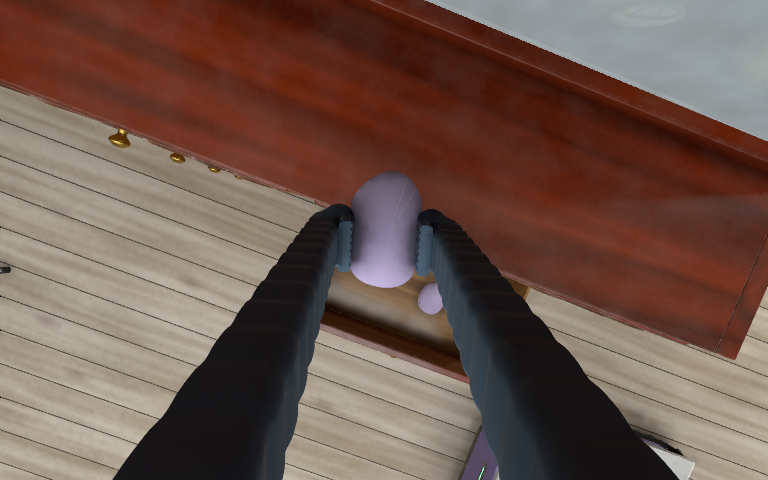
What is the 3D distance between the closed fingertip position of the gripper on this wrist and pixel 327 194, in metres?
0.127

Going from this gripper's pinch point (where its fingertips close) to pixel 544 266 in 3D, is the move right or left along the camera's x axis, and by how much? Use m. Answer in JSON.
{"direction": "right", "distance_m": 0.174}

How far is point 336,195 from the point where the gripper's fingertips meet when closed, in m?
0.123

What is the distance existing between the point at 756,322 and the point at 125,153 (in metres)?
1.860

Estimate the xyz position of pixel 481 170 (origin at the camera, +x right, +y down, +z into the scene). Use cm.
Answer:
(10.4, -7.4, 40.7)

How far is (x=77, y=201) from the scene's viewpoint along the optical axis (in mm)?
1055

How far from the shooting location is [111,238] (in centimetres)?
106.3

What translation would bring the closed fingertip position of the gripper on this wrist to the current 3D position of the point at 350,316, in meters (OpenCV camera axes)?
(-0.089, 0.204, 0.712)

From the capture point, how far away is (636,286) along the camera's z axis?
0.419 m

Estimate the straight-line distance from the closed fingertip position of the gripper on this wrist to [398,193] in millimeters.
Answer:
40

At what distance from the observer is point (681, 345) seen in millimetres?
1119

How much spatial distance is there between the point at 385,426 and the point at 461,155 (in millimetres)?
953

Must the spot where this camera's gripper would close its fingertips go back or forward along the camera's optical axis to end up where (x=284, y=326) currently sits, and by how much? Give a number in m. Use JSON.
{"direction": "back", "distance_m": 0.187}

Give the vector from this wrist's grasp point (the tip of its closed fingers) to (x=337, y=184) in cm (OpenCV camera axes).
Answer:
(-4.9, -5.7, 10.2)

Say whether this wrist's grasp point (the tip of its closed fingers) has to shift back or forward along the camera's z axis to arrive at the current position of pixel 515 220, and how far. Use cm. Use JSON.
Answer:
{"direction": "forward", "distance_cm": 10.8}

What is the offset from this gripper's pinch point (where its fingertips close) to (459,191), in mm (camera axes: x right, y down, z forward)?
(80, -50, 105)

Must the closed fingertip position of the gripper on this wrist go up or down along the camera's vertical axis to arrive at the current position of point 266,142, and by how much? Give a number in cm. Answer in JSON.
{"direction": "up", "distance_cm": 10.0}

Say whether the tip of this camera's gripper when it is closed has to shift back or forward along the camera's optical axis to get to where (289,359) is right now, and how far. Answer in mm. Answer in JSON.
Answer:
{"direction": "back", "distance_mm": 200}

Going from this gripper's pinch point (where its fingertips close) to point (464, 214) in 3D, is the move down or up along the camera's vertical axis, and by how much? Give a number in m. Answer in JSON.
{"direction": "up", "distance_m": 0.026}

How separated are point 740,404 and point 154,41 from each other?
1.640 m
